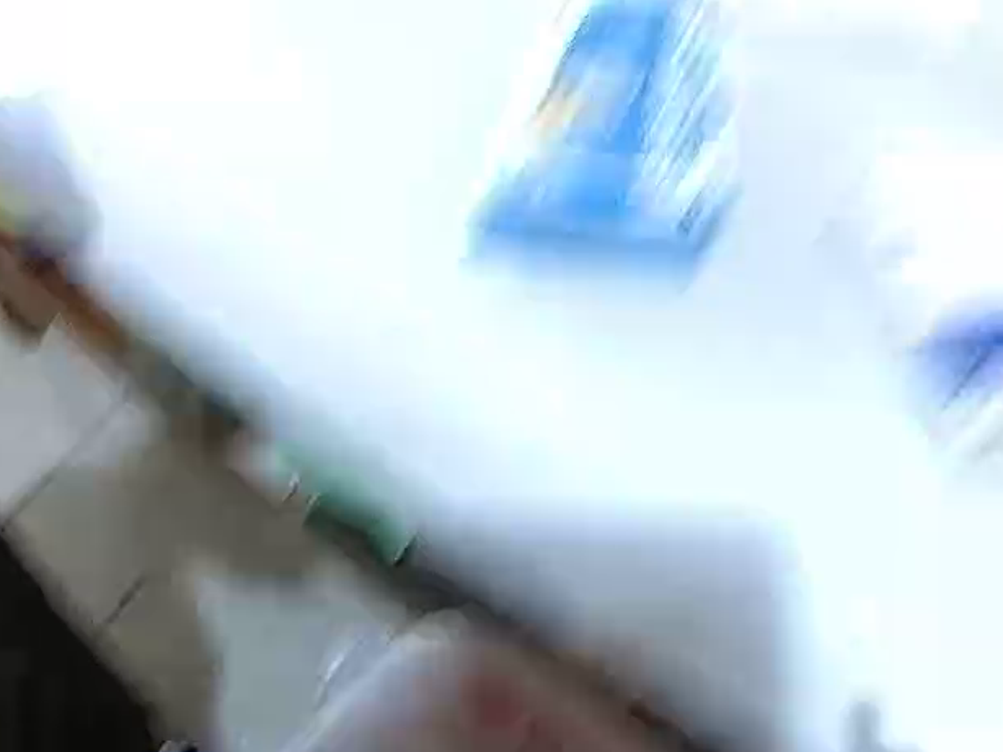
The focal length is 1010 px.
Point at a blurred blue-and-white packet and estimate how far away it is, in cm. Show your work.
Position in the image: (618, 134)
Opposite edges: (525, 96), (729, 120)
Apparent size = sqrt((729 - 525)**2 + (120 - 96)**2) = 205 px
Real size ~ 5.9 cm
Distance from the camera = focal length * real size / apparent size = 1010 * 5.9 / 205 = 29.1 cm
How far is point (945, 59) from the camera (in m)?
0.338
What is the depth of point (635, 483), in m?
0.234
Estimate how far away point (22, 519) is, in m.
0.781
